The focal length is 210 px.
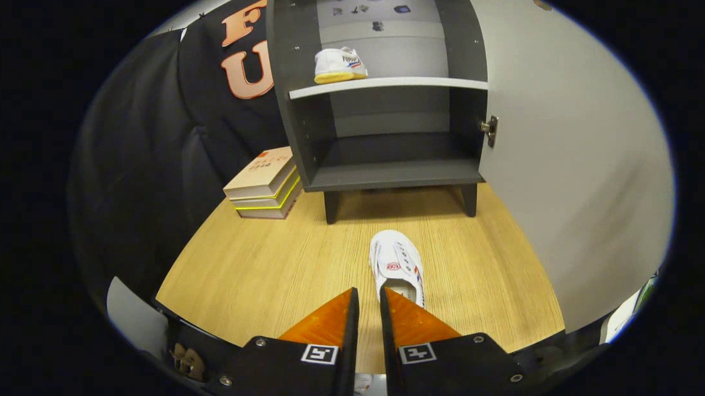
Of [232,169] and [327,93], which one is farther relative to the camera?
[232,169]

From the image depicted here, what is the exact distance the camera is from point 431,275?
329 mm

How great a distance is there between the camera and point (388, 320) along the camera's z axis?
101 mm

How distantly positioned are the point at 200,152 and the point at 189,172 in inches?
4.52

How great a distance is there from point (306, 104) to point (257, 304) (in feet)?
1.491

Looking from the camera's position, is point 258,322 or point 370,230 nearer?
point 258,322

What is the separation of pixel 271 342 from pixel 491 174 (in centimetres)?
38.4

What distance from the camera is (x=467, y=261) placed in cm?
33.1

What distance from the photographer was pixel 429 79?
0.250 metres

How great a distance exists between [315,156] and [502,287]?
18.69 inches

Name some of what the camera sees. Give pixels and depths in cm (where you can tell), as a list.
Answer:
- white shoe (397, 266)
- dark grey cabinet (392, 174): 41.0 cm
- metal hinge (490, 130): 27.6 cm
- light shelf (392, 82): 26.1 cm
- wood-grain counter (257, 267): 39.8 cm
- pale cabinet door (564, 159)

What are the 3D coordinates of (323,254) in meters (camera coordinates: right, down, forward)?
(-0.061, 0.131, 0.412)

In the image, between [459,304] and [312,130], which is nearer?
[459,304]

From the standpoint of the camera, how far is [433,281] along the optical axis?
31.8cm

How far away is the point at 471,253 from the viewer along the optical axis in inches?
13.51

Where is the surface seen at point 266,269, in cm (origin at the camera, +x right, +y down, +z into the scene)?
(-18.3, 17.0, 39.2)

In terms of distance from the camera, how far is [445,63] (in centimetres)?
41.9

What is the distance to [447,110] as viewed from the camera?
1.751ft
